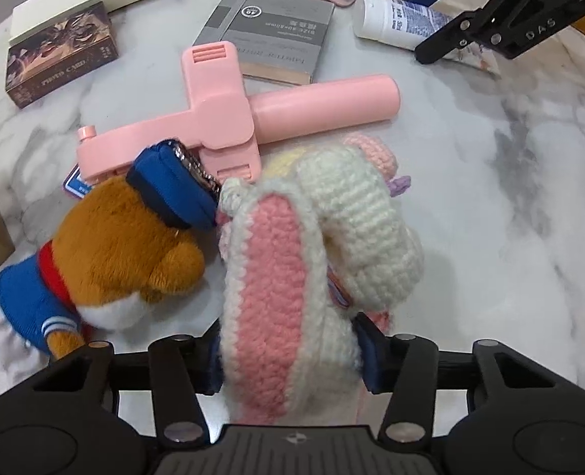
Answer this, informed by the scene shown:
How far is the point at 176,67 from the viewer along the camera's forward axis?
22.8 centimetres

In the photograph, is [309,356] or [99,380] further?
[309,356]

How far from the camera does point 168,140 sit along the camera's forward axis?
0.477ft

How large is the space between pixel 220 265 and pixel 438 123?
15.8 cm

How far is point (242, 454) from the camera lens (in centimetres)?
5.3

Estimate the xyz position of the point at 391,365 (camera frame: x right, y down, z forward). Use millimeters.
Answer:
(27, 35, 97)

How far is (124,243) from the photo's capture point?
0.125m

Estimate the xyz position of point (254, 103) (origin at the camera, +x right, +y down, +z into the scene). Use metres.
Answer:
(-0.019, -0.068, 0.183)

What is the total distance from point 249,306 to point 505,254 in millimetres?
164

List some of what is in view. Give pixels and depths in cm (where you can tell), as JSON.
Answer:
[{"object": "marble table", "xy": [522, 197], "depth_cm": 20.5}, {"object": "crochet rabbit", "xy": [319, 223]}, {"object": "tube", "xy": [388, 20], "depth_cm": 21.8}, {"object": "sailor teddy", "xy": [116, 238], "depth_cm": 12.5}]

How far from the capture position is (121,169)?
6.41 inches

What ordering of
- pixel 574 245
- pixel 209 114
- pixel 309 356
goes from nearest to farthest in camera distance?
pixel 309 356, pixel 209 114, pixel 574 245

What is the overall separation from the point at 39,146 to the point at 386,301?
9.05 inches

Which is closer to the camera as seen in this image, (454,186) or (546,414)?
(546,414)

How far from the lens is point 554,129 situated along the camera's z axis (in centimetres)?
22.8

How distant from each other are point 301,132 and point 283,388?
13.9cm

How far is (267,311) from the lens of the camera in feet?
0.308

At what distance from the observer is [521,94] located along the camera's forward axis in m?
0.236
